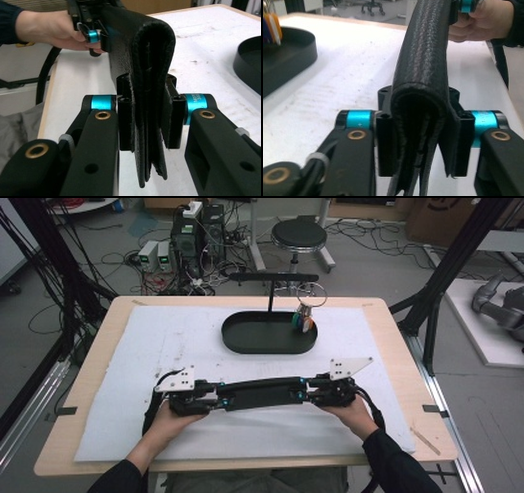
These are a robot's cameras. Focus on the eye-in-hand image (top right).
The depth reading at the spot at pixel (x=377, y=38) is 45 centimetres.
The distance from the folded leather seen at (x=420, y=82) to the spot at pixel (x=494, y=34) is 32 centimetres.
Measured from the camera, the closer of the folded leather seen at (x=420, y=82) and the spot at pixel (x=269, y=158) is the folded leather seen at (x=420, y=82).
